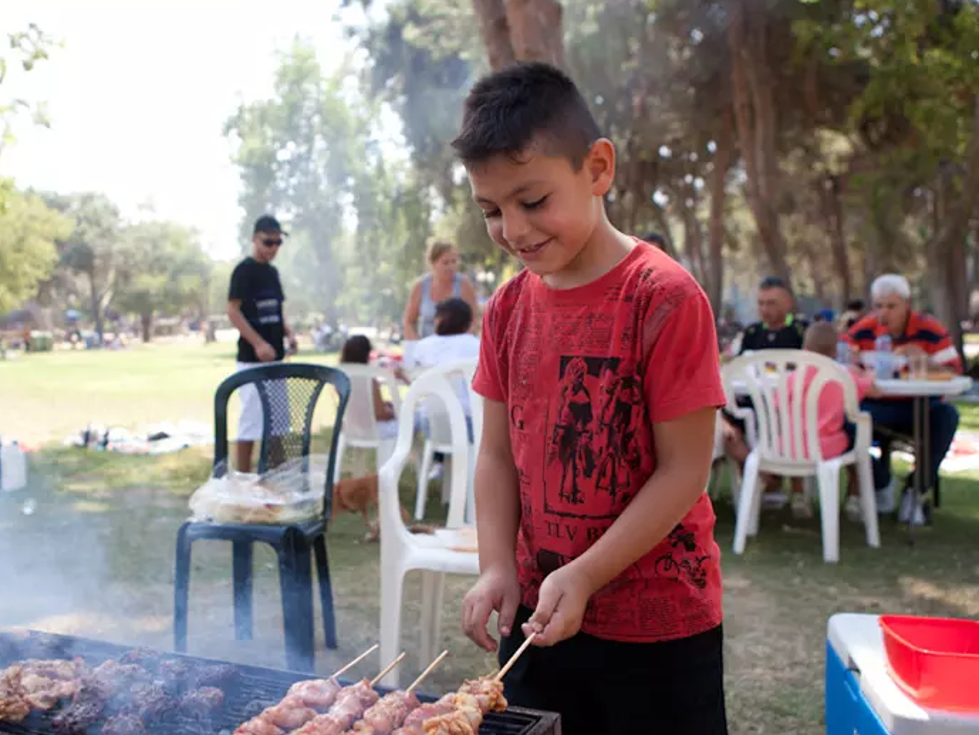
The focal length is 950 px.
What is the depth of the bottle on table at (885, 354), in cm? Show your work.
Endpoints: (886, 335), (887, 378)
Actual size ≈ 33.8 cm
Apparent size = √((887 − 886)² + (378 − 335)²) = 43 px
Distance = focal length × actual size ÷ apparent size = 950 × 33.8 ÷ 43 = 746.7 cm
